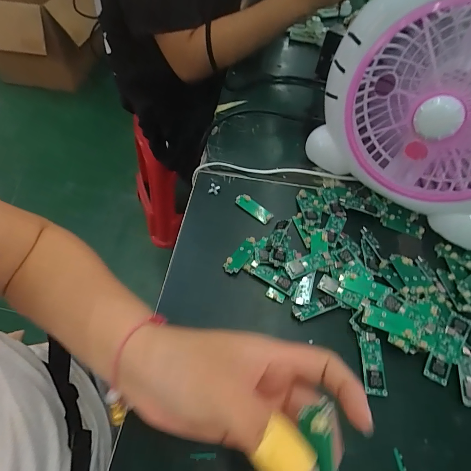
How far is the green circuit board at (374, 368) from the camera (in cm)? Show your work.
Opposite edges: (367, 331), (376, 396)
Actual size ≈ 5.8 cm
Size in pixels = √((376 - 367)² + (396 - 331)²) = 66 px
Focal length ≈ 310 px
Distance from the camera = focal length · actual size / size in pixels = 310 · 5.8 / 66 = 27.2 cm
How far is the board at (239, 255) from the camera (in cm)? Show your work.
Opposite edges: (255, 241), (225, 272)
Actual size ≈ 4.7 cm
Size in pixels = √((255 - 225)² + (272 - 241)²) = 43 px
Distance from the camera = focal length · actual size / size in pixels = 310 · 4.7 / 43 = 33.9 cm
